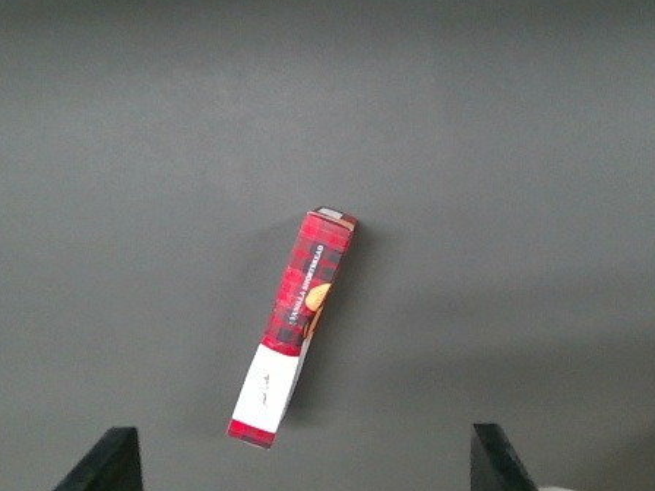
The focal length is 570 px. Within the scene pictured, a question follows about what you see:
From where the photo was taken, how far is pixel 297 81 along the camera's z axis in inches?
21.36

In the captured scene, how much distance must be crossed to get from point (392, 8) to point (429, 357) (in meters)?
0.339

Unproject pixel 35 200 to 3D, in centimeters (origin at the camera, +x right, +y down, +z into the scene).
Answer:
(-29.1, -4.5, 57.1)

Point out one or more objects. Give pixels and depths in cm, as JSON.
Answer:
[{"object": "box", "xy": [296, 328], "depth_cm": 48.5}]

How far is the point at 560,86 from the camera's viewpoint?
526 mm

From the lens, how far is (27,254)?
22.74 inches

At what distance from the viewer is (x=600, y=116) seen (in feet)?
1.730

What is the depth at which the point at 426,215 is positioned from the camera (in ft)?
1.795

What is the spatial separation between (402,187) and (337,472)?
299 millimetres

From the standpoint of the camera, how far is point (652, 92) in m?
0.523

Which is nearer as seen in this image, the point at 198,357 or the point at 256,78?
the point at 256,78

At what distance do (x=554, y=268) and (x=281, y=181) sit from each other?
0.915 feet

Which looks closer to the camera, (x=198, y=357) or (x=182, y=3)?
(x=182, y=3)

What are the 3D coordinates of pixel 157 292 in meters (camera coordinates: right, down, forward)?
(-0.171, 0.048, 0.573)

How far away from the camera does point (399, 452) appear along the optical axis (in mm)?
578

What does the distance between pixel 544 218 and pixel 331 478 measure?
0.340 meters

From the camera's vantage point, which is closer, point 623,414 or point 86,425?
point 623,414

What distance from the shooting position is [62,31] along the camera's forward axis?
1.810 ft
